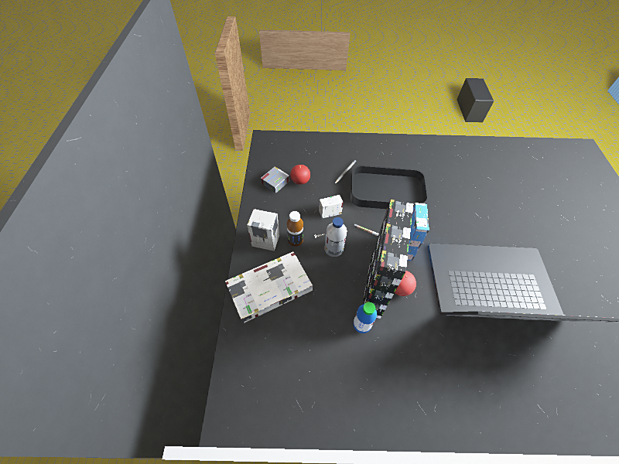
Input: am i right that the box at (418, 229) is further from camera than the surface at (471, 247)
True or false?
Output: false
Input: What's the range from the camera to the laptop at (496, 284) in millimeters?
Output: 1019
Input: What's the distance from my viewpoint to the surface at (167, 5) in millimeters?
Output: 1015
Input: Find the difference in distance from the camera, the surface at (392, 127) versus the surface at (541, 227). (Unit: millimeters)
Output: 1513
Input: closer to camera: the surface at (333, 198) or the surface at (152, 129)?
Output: surface at (152, 129)
